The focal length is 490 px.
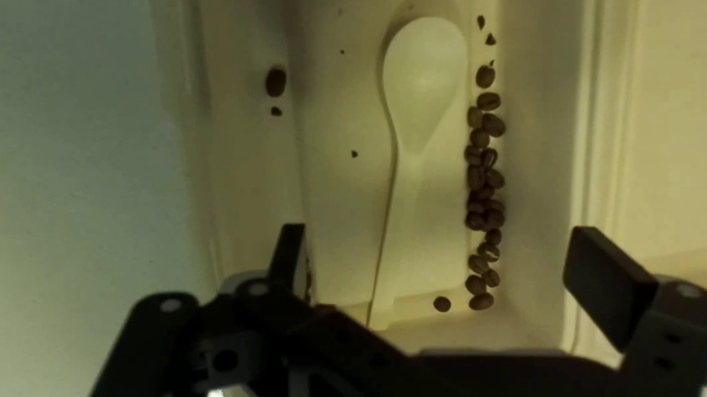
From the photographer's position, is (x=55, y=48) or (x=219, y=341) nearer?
(x=219, y=341)

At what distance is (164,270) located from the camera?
218mm

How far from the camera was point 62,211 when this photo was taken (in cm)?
20.2

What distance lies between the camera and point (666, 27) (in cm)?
23.8

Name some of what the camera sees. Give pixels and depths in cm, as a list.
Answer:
- spoon (424,72): 21.2 cm

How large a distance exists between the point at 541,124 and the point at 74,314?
8.92 inches

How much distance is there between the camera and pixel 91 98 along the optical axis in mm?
193

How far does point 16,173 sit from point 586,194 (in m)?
0.240

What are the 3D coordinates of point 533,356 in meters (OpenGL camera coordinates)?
(0.035, -0.031, -0.097)

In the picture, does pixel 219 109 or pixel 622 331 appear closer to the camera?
pixel 622 331

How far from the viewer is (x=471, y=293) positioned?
26.2cm

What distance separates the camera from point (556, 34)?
0.206 meters

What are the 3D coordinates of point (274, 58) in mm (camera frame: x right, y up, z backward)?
(-33, 59, -203)

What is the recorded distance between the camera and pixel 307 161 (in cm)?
21.8

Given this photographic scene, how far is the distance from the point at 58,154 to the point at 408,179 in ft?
0.494

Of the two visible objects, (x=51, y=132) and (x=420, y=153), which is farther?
(x=420, y=153)

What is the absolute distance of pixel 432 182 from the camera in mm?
235

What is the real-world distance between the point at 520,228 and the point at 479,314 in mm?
53
